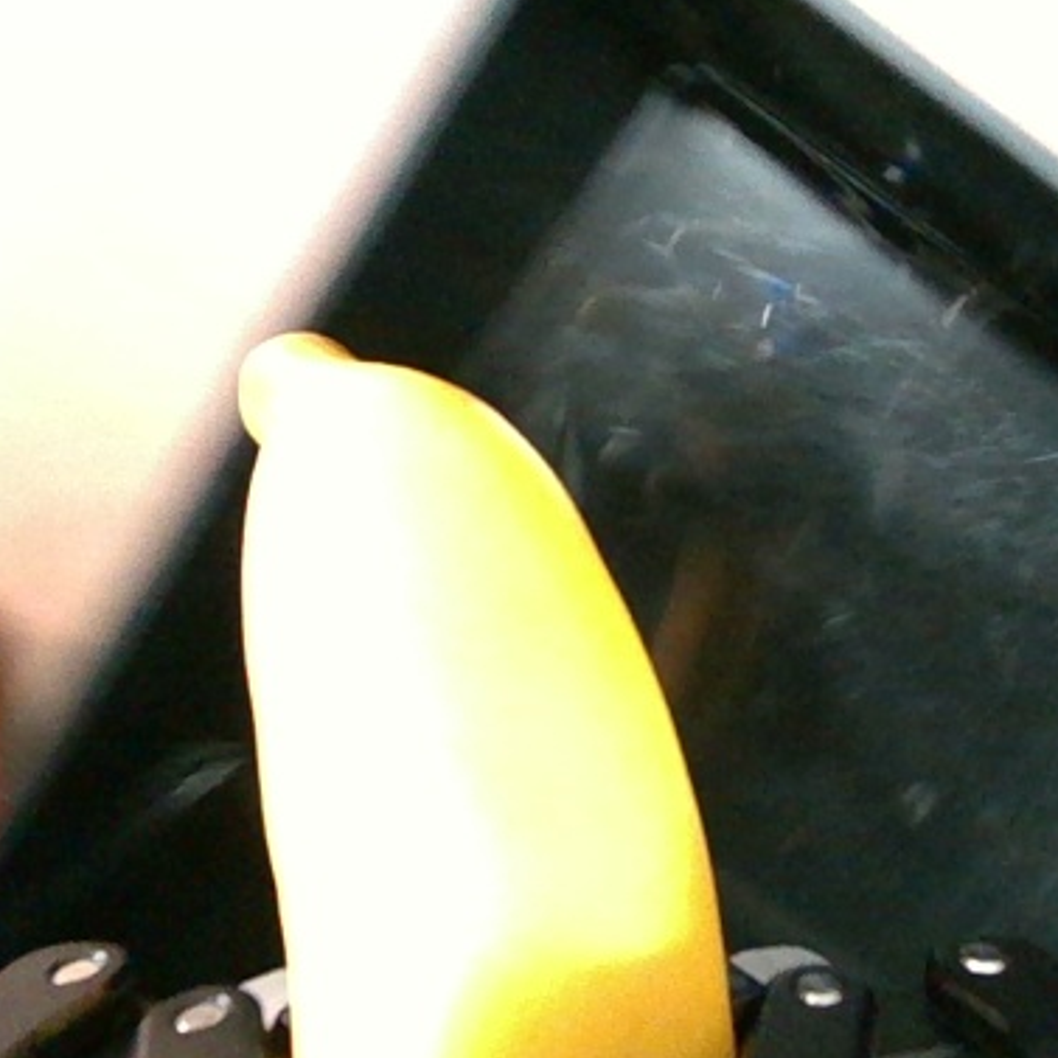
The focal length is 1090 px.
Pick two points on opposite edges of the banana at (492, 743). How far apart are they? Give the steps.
Physical size ~ 4.0 cm
Opposite edges: (260, 772), (672, 721)
Apparent size = sqrt((672 - 260)**2 + (772 - 721)**2) = 415 px
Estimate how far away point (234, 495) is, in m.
0.188
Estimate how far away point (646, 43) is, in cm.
22.5
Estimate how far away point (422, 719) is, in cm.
9.7
